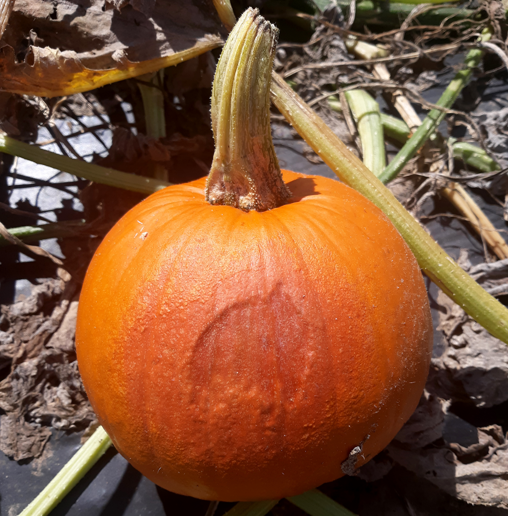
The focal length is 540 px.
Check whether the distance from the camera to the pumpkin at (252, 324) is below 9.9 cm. No.
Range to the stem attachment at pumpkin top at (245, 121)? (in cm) 27.0 cm.
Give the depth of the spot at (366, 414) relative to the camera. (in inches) 9.9 in.
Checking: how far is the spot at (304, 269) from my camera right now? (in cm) 25.1 cm.
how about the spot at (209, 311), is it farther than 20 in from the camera No.
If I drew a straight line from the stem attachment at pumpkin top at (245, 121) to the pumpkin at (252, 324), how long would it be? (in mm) 101 mm.
